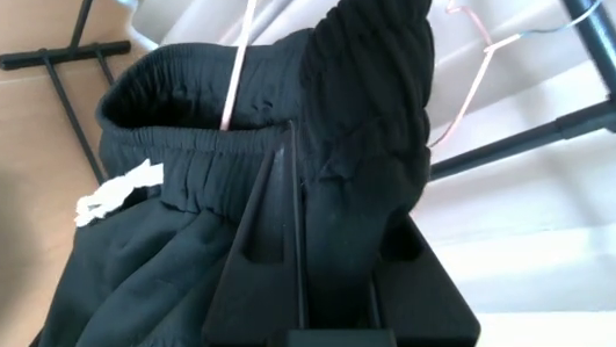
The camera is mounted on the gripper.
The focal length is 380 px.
### In this picture, how far from the camera is the spot at pixel (23,153)? Give it in centimetres. Just the number.
96.9

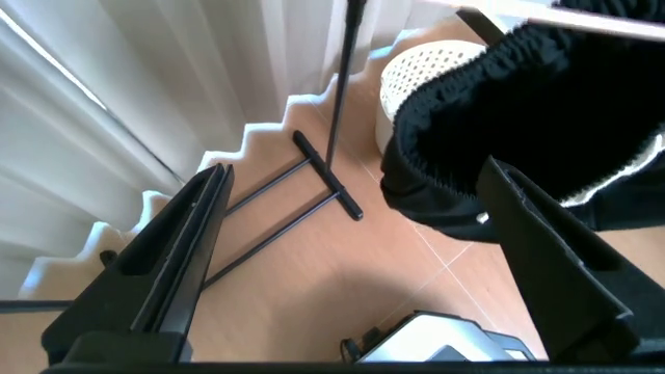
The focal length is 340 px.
### In this picture, how far from the camera is the spot at pixel (115,232)? Give it in centimetres. Just the number.
112.4

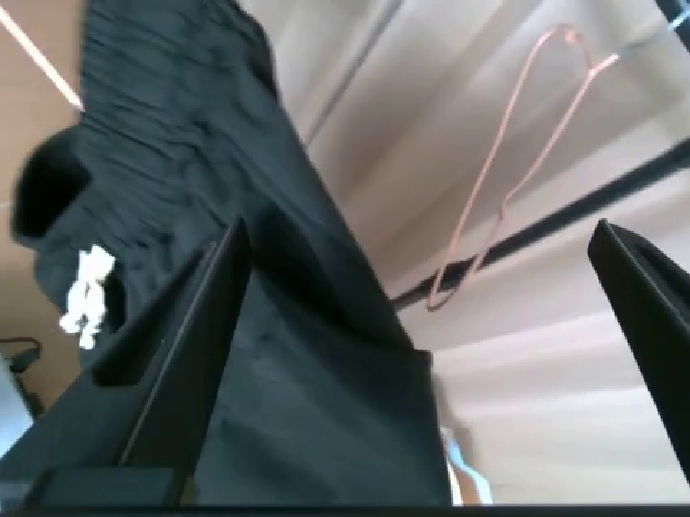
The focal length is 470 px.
### In this picture, how far from the camera is the spot at pixel (676,158)? Give it in centimetres. Just the number.
33.5

